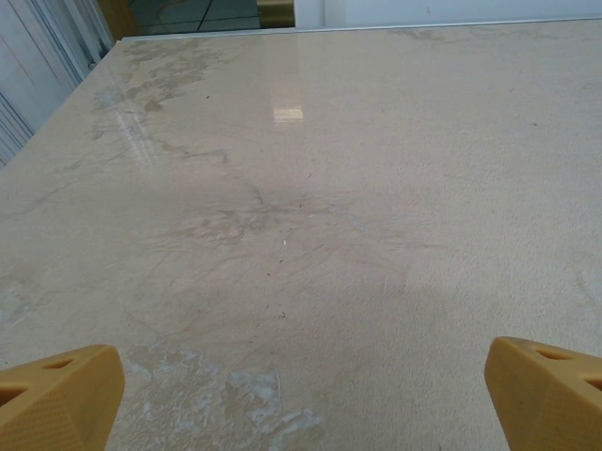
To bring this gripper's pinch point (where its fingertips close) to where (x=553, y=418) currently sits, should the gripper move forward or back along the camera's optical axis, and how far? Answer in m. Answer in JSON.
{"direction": "back", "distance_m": 0.022}

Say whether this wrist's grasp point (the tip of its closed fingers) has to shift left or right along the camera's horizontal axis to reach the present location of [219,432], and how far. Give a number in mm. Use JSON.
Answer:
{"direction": "left", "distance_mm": 33}

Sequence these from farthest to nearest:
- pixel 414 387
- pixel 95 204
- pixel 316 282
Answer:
pixel 95 204 > pixel 316 282 > pixel 414 387

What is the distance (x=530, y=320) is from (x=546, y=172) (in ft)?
0.35

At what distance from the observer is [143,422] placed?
0.15 m

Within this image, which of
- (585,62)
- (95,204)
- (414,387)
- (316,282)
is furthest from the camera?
(585,62)

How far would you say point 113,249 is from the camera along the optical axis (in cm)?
21.5

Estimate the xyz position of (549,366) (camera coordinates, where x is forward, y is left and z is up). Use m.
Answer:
(0.073, -0.051, -0.028)

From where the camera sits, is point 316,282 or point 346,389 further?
point 316,282

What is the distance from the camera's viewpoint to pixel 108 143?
285mm

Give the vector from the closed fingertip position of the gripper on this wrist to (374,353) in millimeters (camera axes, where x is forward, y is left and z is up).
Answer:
(70, -32, -22)

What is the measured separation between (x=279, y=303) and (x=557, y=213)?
0.528ft

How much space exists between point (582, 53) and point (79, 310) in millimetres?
417

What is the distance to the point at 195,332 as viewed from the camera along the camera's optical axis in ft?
0.58

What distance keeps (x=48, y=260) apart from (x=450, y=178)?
0.807 ft

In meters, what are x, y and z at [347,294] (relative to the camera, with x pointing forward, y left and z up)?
(0.183, -0.025, -0.034)

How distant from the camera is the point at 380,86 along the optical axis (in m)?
0.30

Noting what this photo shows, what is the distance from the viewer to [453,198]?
8.55 inches

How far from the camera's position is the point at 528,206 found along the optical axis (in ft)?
0.68

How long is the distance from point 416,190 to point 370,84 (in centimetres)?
12.7

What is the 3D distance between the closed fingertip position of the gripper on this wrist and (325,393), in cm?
7.1

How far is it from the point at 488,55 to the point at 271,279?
0.927 feet

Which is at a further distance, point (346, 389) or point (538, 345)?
point (346, 389)

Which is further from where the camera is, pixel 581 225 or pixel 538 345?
pixel 581 225

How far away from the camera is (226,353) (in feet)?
0.55

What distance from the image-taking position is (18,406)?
6.4 centimetres

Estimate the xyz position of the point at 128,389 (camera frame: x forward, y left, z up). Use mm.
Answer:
(162, 75, -73)
